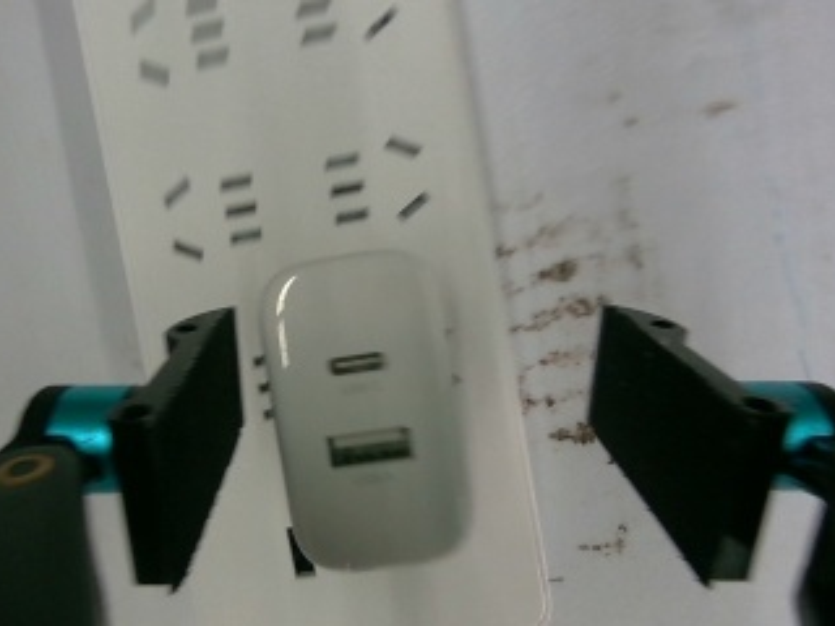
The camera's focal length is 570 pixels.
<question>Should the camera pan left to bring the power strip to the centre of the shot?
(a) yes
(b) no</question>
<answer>(a)</answer>
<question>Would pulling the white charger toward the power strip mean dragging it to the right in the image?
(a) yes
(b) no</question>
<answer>(b)</answer>
